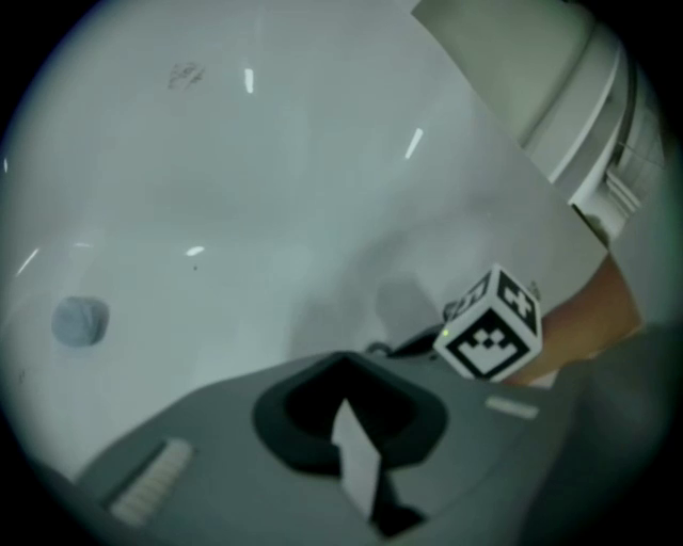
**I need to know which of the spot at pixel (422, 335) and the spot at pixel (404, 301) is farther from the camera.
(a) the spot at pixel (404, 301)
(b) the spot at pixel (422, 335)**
(a) the spot at pixel (404, 301)

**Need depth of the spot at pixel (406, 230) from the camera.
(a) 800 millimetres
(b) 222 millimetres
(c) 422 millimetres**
(c) 422 millimetres

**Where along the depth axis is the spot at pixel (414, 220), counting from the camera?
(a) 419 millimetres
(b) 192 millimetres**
(a) 419 millimetres

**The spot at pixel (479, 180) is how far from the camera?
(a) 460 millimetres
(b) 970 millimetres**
(a) 460 millimetres

